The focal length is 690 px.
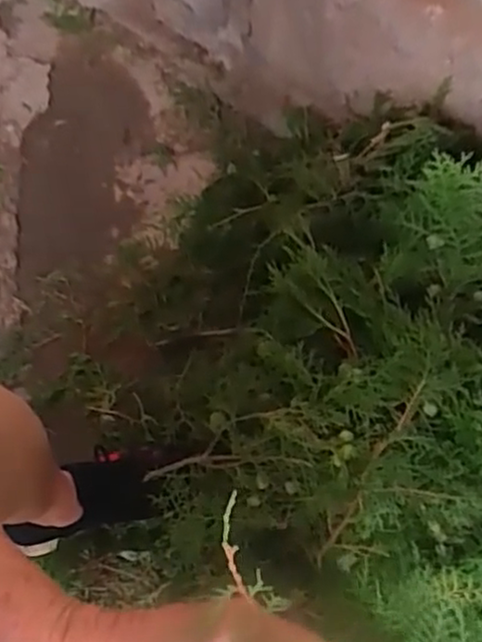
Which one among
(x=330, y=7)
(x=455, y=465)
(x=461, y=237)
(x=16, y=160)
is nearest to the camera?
(x=455, y=465)

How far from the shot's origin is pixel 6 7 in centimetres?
114.9

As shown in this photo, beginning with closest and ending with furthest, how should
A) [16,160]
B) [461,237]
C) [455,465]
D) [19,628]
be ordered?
1. [19,628]
2. [455,465]
3. [461,237]
4. [16,160]

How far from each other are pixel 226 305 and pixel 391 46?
33.8cm

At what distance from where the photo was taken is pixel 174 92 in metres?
1.078

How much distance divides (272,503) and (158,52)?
74.5 cm

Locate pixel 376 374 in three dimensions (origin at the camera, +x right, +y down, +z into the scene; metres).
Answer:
(0.123, 0.051, 0.632)

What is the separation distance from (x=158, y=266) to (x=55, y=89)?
36.1 cm

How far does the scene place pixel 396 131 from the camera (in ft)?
2.527

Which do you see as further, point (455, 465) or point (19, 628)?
point (455, 465)

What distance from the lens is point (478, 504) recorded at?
1.995 ft

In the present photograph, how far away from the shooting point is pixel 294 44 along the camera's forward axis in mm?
927

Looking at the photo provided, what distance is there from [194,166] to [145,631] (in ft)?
2.674

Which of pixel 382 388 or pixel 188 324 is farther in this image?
pixel 188 324

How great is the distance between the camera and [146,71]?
3.610 ft

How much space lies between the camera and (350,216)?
0.756 m

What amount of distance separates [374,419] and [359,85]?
0.453 metres

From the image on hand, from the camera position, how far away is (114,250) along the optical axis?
3.163 feet

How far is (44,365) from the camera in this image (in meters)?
0.852

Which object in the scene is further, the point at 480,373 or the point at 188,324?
the point at 188,324

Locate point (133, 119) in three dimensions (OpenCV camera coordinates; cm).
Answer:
(-16.1, -29.2, 105.1)

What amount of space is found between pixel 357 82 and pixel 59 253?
0.447m

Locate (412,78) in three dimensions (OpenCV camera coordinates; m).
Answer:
(0.191, -0.267, 0.826)
